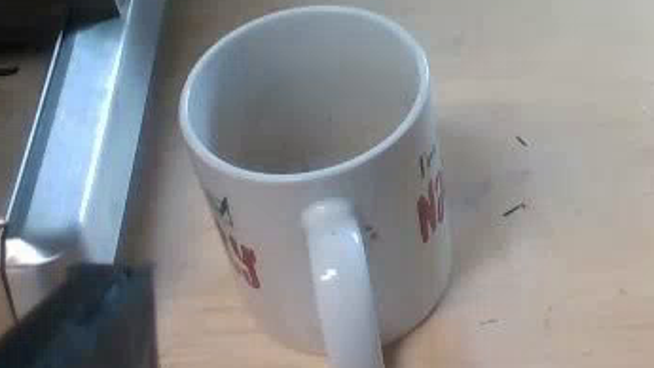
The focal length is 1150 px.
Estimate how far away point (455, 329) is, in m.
0.412
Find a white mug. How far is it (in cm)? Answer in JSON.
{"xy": [306, 107], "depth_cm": 42.7}
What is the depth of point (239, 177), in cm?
34.8
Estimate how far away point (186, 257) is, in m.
0.449
